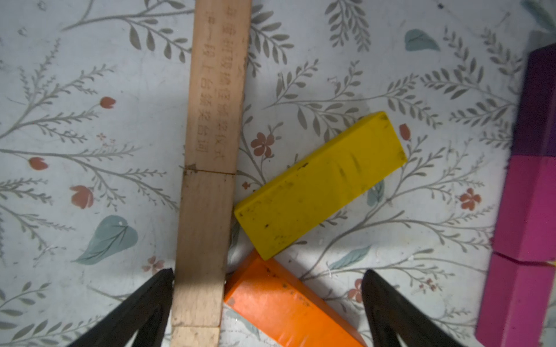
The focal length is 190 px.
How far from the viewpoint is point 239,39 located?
0.088 m

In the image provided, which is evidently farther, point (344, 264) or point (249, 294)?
point (344, 264)

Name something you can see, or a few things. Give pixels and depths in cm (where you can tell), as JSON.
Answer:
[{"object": "purple block", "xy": [538, 99]}, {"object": "yellow block", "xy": [321, 183], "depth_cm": 9.9}, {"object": "orange block", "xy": [285, 306], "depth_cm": 10.5}]

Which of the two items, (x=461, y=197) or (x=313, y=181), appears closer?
(x=313, y=181)

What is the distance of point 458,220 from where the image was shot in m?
0.128

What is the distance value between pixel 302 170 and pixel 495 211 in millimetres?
141

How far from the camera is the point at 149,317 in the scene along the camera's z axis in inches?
3.19

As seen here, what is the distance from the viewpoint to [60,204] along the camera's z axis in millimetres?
101

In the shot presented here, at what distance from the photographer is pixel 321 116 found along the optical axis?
0.362 ft

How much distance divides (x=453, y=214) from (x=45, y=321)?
0.248m

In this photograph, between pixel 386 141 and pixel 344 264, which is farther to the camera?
pixel 344 264

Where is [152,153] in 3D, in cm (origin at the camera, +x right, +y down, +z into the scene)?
(-6.1, -0.8, 10.3)

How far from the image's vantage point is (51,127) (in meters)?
0.096

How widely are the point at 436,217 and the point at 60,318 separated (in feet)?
0.750

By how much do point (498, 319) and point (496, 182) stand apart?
8.4 cm

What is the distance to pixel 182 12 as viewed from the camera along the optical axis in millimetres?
97

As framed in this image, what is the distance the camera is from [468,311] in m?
0.136

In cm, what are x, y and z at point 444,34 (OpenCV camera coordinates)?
(10.2, -7.4, 11.3)
